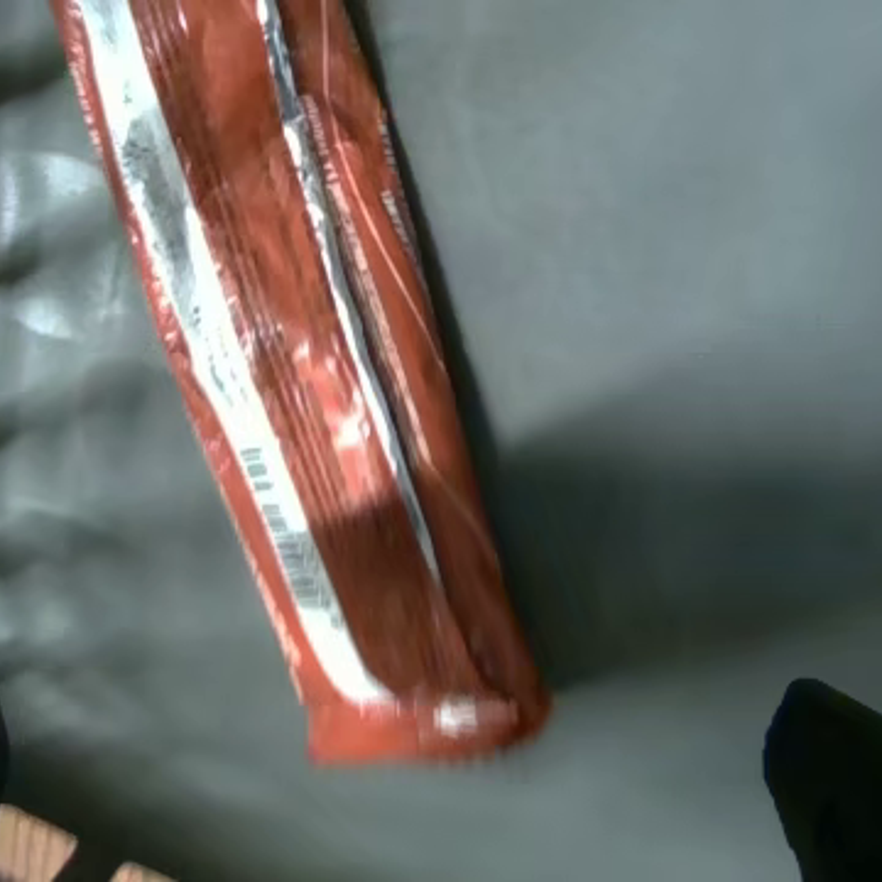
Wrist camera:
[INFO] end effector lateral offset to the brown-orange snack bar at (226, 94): 2.2 cm to the left
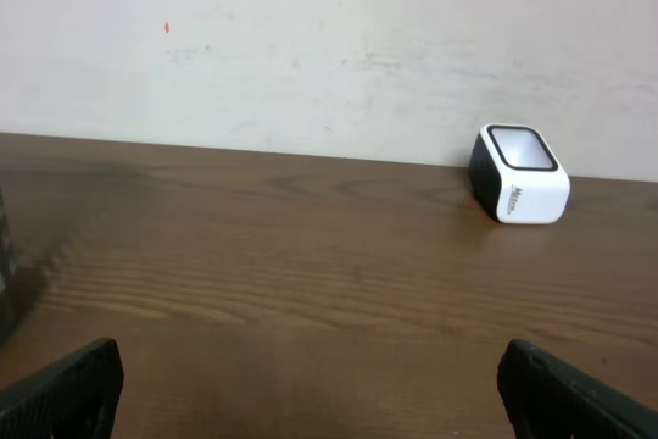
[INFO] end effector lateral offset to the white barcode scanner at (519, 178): 24.4 cm to the right
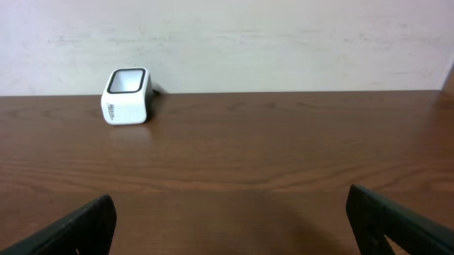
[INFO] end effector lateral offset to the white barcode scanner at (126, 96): 19.9 cm to the left
